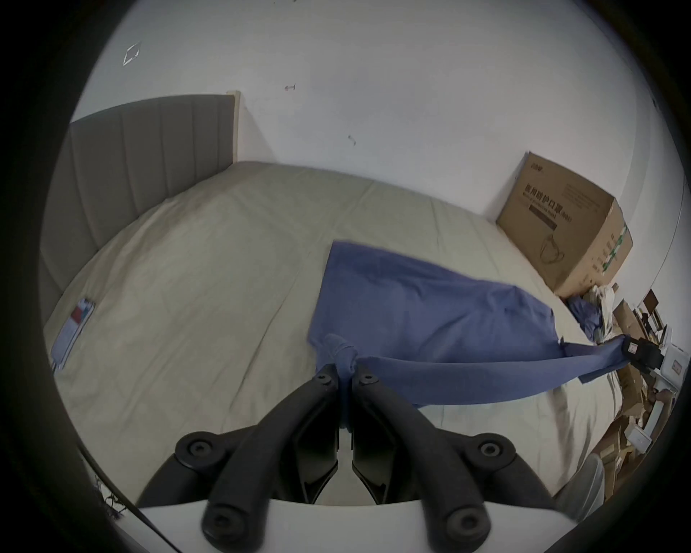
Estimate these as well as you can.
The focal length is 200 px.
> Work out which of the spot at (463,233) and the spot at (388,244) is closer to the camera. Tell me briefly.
The closer one is the spot at (388,244).
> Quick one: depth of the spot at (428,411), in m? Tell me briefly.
Maybe 0.202 m.
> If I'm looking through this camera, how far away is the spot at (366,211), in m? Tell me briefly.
Around 0.590 m.
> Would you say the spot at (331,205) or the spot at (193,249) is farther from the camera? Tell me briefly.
The spot at (331,205) is more distant.
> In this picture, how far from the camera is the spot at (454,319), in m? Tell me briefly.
0.311 m.
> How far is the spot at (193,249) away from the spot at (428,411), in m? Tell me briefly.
My estimate is 0.473 m.
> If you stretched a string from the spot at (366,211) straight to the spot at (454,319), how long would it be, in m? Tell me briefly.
approx 0.408 m
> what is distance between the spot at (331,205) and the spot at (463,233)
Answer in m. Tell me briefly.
They're about 0.473 m apart.
